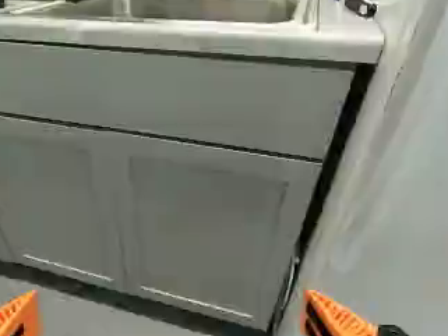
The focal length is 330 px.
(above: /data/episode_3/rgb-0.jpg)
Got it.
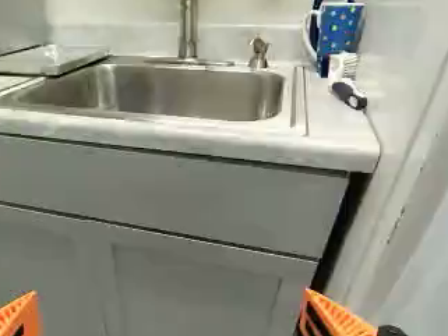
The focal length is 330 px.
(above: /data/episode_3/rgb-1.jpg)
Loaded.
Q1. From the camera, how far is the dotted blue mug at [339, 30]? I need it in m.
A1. 0.862 metres

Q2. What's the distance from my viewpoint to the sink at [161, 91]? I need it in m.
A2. 0.985 metres

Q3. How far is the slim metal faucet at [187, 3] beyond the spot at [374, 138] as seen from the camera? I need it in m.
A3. 0.437 metres

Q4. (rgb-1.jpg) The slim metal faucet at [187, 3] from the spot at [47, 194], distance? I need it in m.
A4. 0.644 metres

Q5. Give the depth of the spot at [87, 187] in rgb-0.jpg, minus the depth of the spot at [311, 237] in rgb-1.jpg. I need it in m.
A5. 0.256 metres

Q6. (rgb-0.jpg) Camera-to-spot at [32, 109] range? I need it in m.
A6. 0.741 metres

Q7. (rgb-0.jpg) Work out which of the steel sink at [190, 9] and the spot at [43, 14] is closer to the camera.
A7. The spot at [43, 14]

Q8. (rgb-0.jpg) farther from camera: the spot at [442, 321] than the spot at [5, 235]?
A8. No

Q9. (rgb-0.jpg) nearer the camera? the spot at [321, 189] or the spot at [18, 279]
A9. The spot at [321, 189]

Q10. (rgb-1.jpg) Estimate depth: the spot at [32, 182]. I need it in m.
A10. 0.617 metres

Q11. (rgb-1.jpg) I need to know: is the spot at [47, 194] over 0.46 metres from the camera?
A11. Yes

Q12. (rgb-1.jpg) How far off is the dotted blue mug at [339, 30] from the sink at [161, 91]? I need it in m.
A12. 0.461 metres

